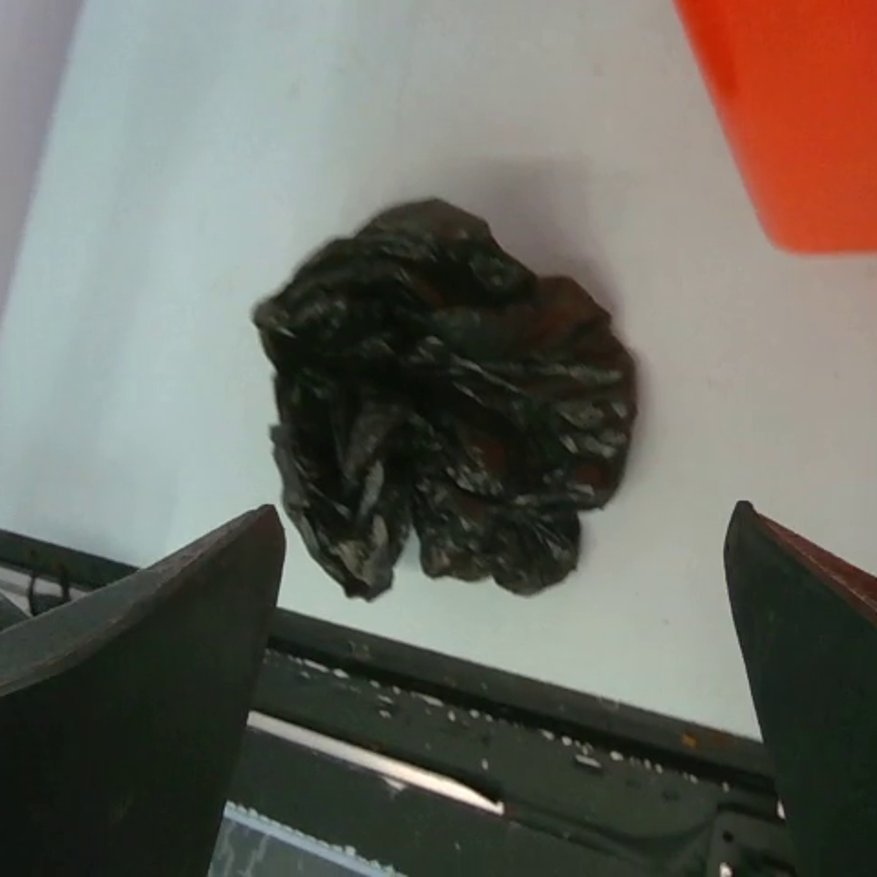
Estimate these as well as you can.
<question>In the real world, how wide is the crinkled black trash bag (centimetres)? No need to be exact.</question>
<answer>~24 centimetres</answer>
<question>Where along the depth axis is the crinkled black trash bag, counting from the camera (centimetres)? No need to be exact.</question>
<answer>~51 centimetres</answer>
